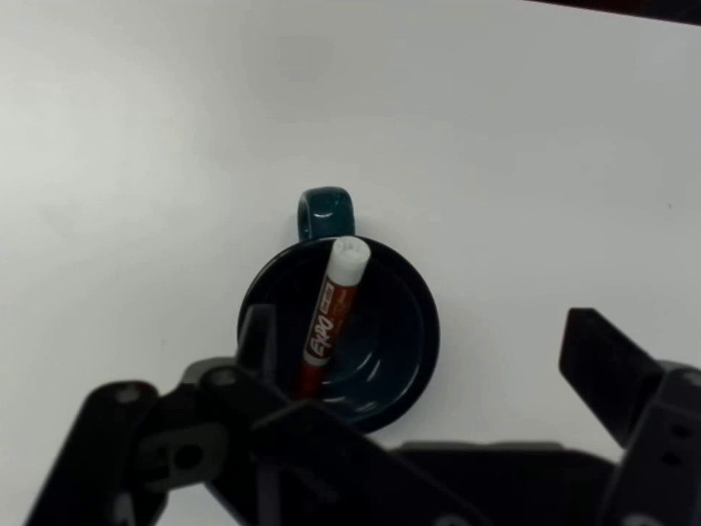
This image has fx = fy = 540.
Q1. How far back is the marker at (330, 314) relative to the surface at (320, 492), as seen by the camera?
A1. The marker at (330, 314) is 20.2 cm farther back.

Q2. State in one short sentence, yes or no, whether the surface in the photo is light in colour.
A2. Yes, the surface is light in colour.

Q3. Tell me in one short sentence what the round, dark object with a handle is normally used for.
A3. It is normally used for holding drinks such as coffee or tea.

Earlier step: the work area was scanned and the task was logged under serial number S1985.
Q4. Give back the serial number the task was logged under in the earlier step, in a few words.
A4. Serial number S1985

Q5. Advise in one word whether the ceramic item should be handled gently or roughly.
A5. Gently

